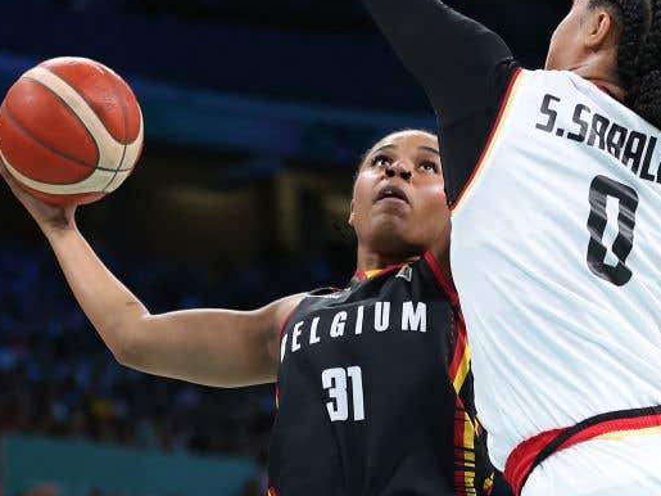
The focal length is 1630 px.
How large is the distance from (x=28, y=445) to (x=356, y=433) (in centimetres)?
1117

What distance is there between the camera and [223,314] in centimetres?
436

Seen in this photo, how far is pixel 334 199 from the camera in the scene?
27.2 metres

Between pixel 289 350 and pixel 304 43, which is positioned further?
pixel 304 43

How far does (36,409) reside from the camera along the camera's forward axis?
1581 cm

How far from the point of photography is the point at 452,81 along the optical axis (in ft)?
9.68

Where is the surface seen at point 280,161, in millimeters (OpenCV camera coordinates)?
(-743, -1293, 24357)

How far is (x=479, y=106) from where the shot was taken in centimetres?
294

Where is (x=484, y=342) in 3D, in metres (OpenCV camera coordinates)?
(0.28, 0.17, 2.98)

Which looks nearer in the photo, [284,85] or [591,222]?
[591,222]

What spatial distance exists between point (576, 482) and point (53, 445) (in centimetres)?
1256

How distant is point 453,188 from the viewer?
3.01 m

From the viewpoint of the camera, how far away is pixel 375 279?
4.35 metres

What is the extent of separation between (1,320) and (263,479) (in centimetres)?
363

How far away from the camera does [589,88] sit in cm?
299

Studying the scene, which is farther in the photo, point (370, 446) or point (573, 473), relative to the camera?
point (370, 446)

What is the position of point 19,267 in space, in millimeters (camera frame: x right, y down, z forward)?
(-3729, 236, 19943)

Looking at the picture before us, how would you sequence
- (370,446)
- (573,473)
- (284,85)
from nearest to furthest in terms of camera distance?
(573,473), (370,446), (284,85)

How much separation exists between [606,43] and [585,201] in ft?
1.11

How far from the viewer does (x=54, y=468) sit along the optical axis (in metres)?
14.9

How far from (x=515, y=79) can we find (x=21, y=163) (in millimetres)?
1717

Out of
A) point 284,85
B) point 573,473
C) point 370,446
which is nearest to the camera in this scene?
point 573,473

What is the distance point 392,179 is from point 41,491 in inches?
351
